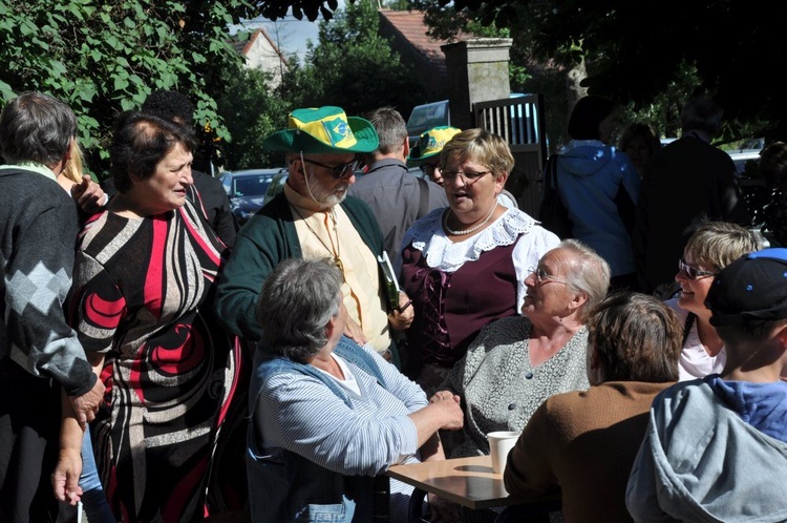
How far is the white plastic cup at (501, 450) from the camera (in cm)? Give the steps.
Endpoints: (514, 431), (496, 473)
Real span ≈ 13.9 cm
Span in the image = sqrt((514 - 496)^2 + (473 - 431)^2) = 46 px
Focal length ≈ 1060 px
Depth = focal length * real span / span in the image = 1060 * 13.9 / 46 = 320.3 cm
